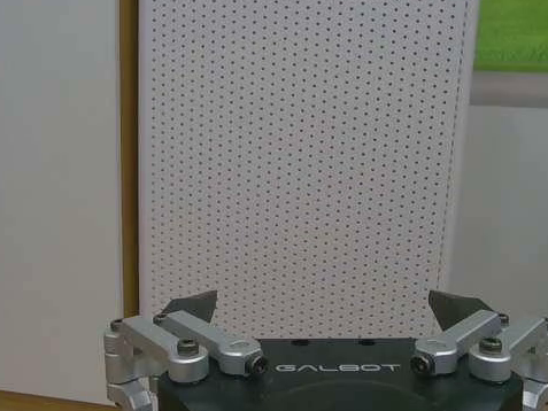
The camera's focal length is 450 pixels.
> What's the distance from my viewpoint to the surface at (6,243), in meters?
0.869 m
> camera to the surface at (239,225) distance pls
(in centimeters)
78.7 cm
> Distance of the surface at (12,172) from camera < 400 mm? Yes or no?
no
